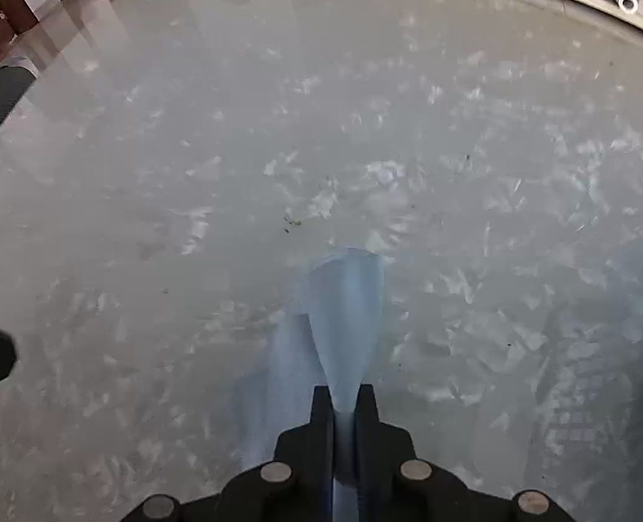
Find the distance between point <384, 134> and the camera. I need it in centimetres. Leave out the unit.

23.7

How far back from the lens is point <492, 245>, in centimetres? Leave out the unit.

20.1

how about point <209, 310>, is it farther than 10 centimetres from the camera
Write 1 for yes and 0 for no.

1

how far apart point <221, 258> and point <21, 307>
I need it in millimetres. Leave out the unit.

189

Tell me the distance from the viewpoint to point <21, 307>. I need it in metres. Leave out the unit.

0.237

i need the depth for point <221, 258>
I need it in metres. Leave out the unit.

0.224

